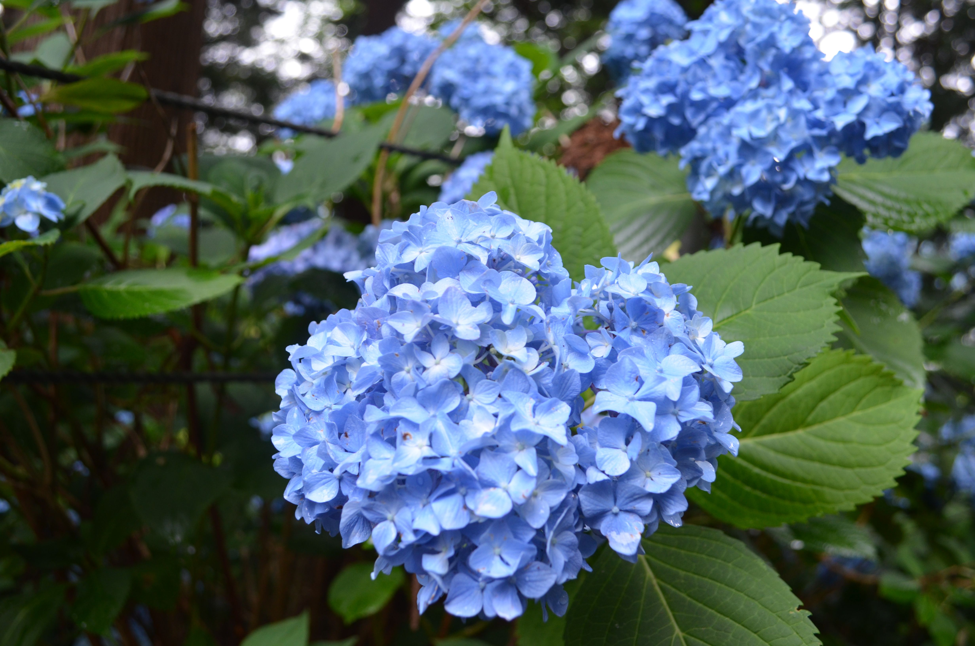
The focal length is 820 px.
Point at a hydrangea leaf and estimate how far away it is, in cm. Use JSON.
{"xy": [817, 444], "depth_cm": 34.6}
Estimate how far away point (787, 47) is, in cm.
37.7
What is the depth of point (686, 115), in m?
0.406
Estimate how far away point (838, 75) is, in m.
0.377
